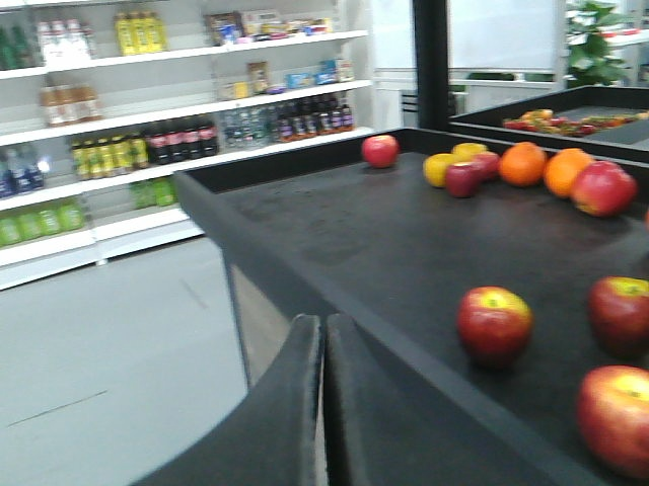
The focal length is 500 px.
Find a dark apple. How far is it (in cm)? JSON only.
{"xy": [494, 318], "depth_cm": 49.4}
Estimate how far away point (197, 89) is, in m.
3.06
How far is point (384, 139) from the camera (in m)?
1.31
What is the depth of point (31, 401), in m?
1.66
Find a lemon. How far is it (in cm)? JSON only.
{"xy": [436, 166], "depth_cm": 111.8}
